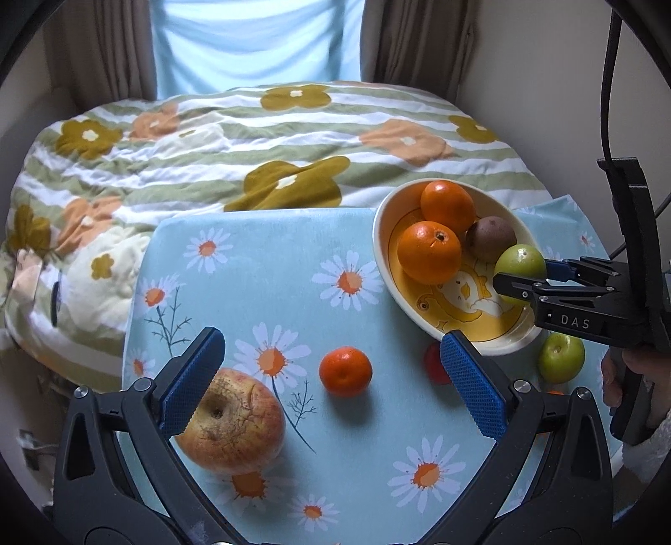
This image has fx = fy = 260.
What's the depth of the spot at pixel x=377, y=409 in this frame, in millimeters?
167mm
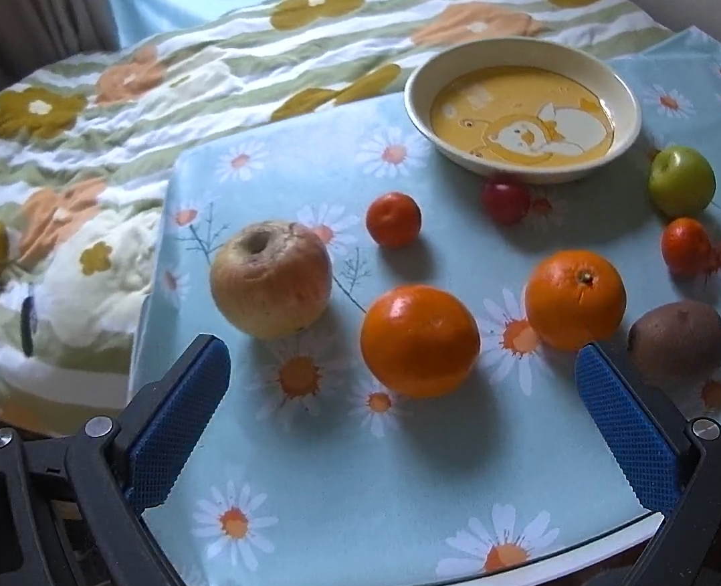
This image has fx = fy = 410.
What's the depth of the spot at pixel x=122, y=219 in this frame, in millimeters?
648mm
